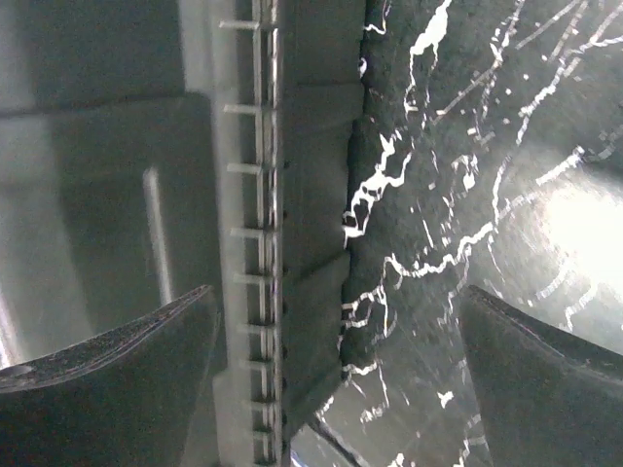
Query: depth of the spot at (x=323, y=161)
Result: 26.1 centimeters
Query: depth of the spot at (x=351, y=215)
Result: 30.5 centimeters
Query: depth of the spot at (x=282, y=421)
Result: 25.9 centimeters
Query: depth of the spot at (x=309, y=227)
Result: 26.5 centimeters
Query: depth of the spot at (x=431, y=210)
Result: 26.2 centimeters
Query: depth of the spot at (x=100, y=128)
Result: 15.7 centimeters
